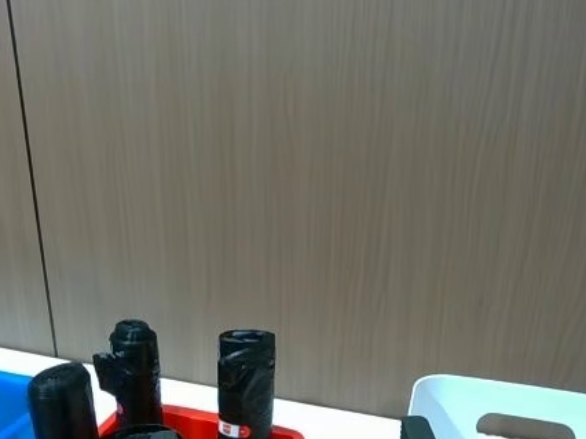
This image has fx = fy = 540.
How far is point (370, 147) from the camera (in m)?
0.536
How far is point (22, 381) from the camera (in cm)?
54.3
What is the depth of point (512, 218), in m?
0.515
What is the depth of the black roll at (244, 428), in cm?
43.4
